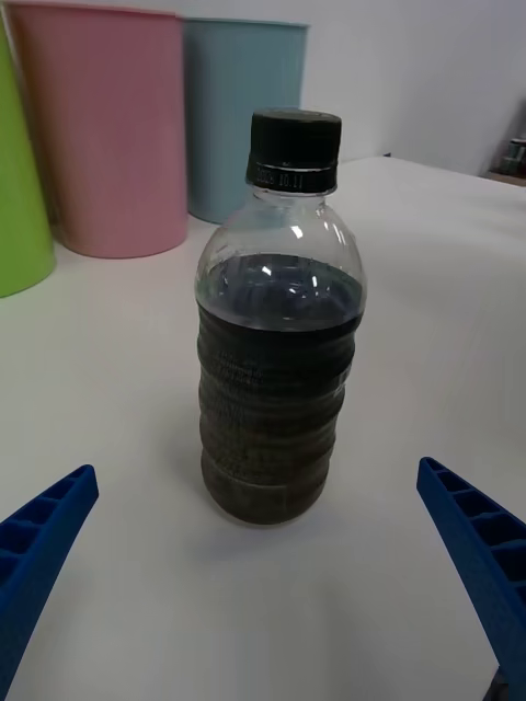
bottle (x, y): (278, 330)
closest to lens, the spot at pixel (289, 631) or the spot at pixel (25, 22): The spot at pixel (289, 631).
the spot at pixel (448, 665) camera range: 18 centimetres.
